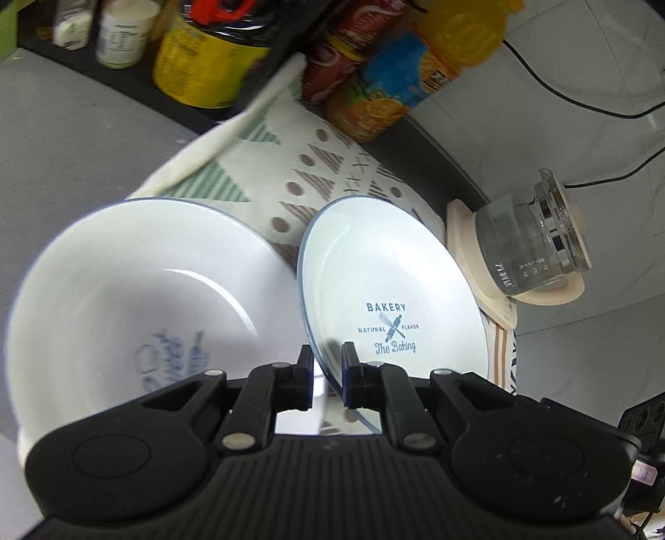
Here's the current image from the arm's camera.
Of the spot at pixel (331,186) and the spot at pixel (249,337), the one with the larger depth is the spot at pixel (331,186).
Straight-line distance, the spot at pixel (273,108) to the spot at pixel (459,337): 0.274m.
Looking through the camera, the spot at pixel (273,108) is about 0.279m away.
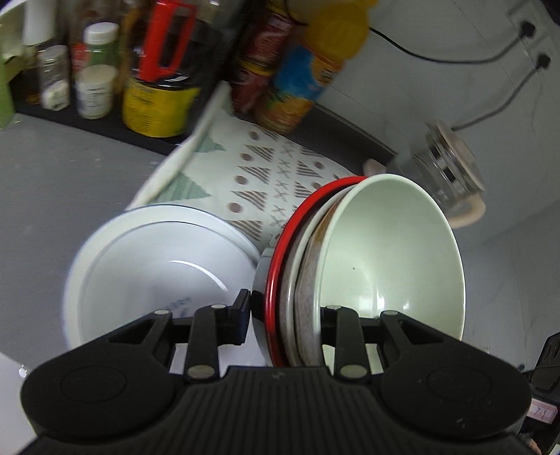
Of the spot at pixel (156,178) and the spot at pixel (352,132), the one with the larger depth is the spot at pixel (352,132).
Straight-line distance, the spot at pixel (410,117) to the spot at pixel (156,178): 0.476m.
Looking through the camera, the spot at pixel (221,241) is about 0.257m away.
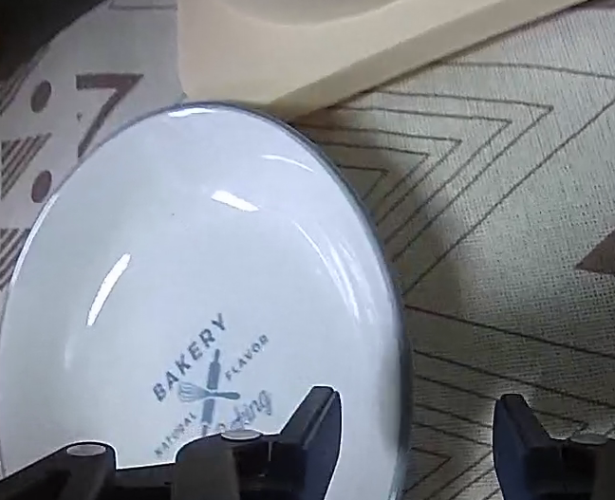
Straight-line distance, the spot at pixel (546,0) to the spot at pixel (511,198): 0.054m.
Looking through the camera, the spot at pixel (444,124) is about 0.195m away.
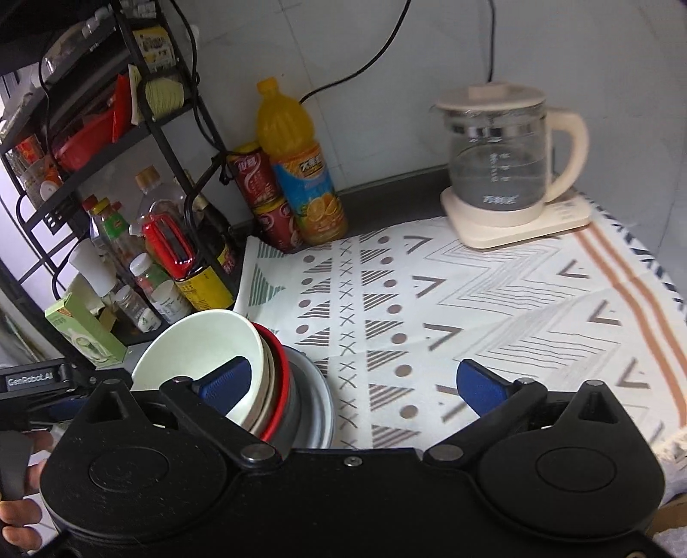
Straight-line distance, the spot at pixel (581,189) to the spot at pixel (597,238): 0.280m.
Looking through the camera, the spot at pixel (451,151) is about 0.380m away.
